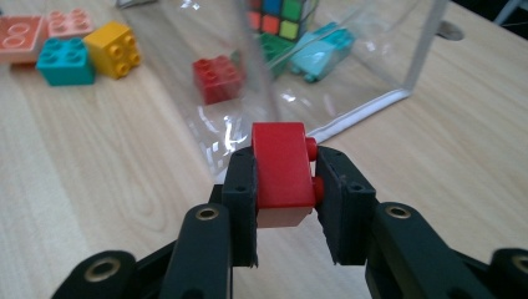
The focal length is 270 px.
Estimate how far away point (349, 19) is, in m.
0.33
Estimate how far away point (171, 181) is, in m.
0.18
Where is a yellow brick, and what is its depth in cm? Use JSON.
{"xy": [111, 41], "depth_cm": 20.4}
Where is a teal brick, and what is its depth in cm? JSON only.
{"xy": [65, 65], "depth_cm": 20.0}
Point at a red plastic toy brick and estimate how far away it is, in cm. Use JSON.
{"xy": [217, 75], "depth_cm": 21.4}
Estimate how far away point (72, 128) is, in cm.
19.2
